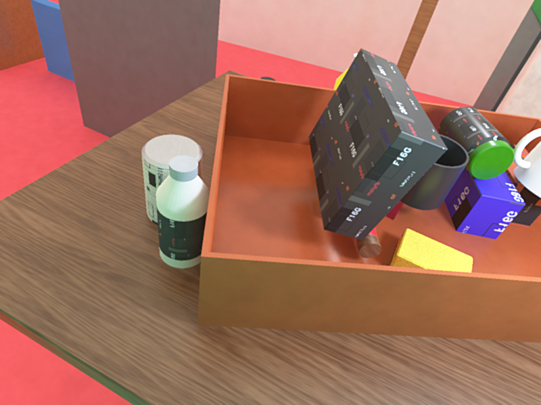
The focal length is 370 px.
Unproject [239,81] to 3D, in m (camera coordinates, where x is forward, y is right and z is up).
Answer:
(0.627, -0.053, 0.208)

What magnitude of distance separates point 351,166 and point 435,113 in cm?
35.2

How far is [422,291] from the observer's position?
37.6 cm

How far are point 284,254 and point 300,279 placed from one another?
14.4cm

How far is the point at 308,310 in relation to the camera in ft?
1.290

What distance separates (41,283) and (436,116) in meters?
0.681

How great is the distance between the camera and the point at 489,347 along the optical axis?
0.445 meters

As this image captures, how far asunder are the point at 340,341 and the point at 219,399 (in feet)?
0.488

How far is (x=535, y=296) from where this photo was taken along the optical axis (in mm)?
390

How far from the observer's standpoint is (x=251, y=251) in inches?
19.42

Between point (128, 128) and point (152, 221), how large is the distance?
25.1cm

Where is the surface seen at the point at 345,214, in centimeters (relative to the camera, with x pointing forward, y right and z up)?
(43.6, 9.0, -1.5)

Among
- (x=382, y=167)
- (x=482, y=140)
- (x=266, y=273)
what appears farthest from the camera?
(x=482, y=140)

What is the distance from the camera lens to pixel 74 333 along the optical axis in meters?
0.378

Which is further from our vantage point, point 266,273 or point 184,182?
point 184,182

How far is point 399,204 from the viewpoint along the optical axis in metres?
0.567

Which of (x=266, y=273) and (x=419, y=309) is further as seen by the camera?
(x=419, y=309)

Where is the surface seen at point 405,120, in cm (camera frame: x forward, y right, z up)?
(37.8, 14.0, 8.5)

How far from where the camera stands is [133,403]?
35.8cm

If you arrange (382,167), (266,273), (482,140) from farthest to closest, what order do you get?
(482,140) → (382,167) → (266,273)

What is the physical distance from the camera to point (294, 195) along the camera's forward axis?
59.6 cm

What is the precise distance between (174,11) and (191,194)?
142.2cm
